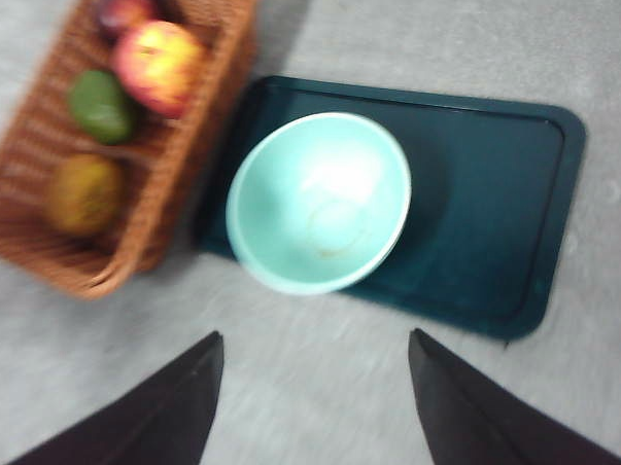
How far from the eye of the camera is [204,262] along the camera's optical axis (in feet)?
1.237

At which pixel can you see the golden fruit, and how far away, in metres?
(84, 194), 0.368 metres

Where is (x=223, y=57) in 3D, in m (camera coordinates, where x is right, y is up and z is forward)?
(-0.066, 0.134, 0.355)

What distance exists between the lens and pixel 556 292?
288 millimetres

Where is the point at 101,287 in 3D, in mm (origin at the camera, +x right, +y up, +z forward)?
(-145, -38, 324)

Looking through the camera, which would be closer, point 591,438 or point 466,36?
point 591,438

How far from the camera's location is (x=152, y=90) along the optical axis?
1.189 ft

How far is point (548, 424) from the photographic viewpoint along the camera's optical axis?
77 mm

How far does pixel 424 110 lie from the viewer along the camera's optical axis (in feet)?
1.145

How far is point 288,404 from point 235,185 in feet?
0.511

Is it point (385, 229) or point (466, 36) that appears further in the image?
point (466, 36)

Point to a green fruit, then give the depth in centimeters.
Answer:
[102, 106], 38.2 centimeters

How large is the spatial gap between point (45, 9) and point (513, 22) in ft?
1.684

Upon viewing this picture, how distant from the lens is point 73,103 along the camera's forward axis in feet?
1.283

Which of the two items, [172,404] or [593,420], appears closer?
[172,404]

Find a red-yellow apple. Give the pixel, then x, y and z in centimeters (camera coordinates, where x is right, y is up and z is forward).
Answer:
(157, 64), at (-11.6, 12.8, 35.6)

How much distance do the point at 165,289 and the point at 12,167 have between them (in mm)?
183

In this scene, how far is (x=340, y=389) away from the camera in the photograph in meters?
0.313

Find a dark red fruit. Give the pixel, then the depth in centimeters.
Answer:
[126,8], 40.2 centimeters

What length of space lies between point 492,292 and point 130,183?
312mm

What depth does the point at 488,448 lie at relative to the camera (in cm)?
7.7
